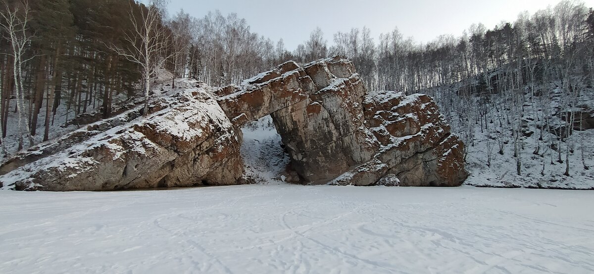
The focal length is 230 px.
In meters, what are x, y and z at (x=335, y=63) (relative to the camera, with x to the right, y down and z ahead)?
(4.11, -7.86, 24.14)

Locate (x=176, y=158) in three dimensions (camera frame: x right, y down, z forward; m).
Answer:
(-8.63, 1.52, 16.12)

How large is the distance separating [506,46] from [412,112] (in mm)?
26761

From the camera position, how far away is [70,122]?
69.9ft

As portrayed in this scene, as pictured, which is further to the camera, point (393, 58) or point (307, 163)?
point (393, 58)

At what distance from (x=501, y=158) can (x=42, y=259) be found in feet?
116

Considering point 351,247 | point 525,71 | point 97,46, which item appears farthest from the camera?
point 525,71

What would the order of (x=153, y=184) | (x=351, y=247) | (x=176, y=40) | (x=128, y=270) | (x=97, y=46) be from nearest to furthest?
(x=128, y=270) < (x=351, y=247) < (x=153, y=184) < (x=97, y=46) < (x=176, y=40)

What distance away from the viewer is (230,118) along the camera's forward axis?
803 inches

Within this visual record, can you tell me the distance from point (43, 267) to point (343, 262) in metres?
4.33

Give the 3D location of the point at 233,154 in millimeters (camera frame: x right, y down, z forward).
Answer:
(-5580, 1532, 19906)

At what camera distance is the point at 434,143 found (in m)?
23.5

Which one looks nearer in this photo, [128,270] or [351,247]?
[128,270]

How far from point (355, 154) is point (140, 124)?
1781 cm

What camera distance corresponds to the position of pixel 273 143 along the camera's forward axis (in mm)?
28844

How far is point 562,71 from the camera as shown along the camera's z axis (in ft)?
83.9

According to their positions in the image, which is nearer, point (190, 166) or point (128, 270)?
point (128, 270)

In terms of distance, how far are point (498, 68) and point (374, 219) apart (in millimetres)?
41465

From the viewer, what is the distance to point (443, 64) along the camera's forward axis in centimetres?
3947

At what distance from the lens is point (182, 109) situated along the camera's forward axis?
17047 mm

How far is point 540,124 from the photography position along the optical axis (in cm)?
2748

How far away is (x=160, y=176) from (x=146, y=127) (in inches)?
146

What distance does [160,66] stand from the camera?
73.4 feet
